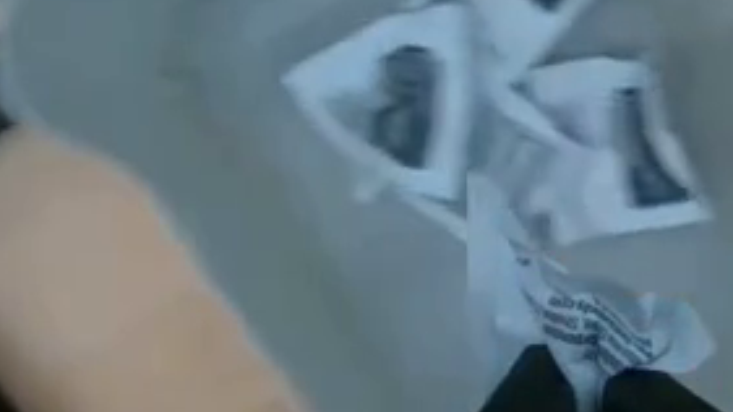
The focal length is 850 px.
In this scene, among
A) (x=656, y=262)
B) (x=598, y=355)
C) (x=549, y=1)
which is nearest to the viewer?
(x=598, y=355)

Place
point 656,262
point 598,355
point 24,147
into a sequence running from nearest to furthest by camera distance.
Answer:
1. point 598,355
2. point 656,262
3. point 24,147

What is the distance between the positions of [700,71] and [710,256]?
0.06 meters

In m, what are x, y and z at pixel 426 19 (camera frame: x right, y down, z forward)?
(0.017, -0.051, 0.235)

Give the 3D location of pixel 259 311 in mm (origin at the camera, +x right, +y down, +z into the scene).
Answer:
(-27, 28, 225)

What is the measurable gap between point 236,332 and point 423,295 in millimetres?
62

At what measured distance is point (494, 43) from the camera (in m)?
0.23

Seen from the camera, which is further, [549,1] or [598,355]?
[549,1]

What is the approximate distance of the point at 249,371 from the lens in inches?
10.97

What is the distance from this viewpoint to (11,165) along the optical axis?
0.28m

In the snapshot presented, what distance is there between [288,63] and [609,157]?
9.6cm

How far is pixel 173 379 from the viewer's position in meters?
0.28

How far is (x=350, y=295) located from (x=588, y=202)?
78 mm

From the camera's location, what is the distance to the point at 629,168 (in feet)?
0.76

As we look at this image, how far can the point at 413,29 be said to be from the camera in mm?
236

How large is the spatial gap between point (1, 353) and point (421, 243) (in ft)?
0.47

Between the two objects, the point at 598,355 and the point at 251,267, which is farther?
the point at 251,267

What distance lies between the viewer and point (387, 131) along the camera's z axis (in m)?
0.24

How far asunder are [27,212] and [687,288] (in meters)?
0.20

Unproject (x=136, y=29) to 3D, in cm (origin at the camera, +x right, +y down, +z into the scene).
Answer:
(-5.6, -4.4, 22.5)

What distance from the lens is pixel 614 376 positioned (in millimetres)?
91

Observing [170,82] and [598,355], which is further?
[170,82]

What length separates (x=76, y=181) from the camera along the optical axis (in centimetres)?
27.3
